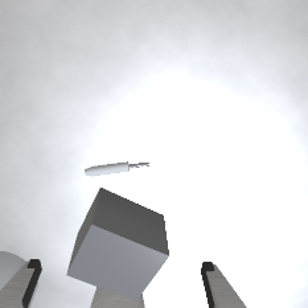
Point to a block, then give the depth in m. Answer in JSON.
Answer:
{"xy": [119, 246], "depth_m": 0.226}

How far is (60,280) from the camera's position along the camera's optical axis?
313 millimetres

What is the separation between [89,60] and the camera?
0.236 m

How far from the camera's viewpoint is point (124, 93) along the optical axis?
0.248 metres

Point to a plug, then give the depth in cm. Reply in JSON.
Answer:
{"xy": [112, 168], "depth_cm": 26.1}

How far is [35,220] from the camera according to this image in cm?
28.4

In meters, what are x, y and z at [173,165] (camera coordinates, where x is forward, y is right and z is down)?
(0.272, 0.017, 0.010)

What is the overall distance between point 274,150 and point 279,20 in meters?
0.116

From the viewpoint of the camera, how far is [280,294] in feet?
1.111

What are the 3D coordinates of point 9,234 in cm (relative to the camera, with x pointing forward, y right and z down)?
(28.9, -15.0, 8.0)

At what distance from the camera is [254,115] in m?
0.259

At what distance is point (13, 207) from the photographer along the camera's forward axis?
278mm

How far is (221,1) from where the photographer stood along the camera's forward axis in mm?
225
